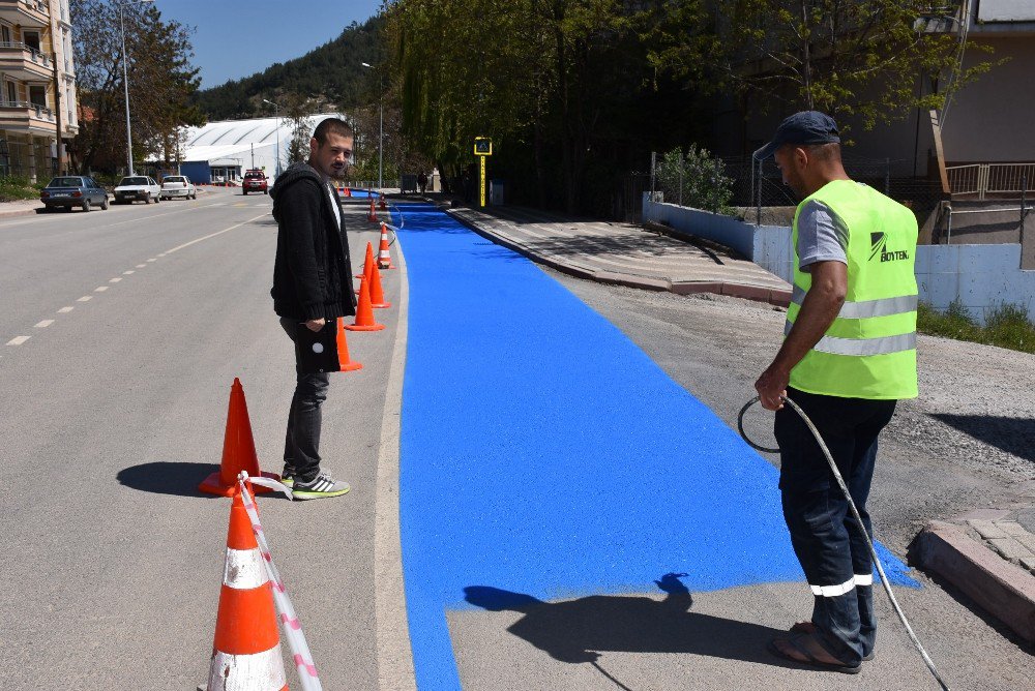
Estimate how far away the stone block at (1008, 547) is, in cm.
455.9
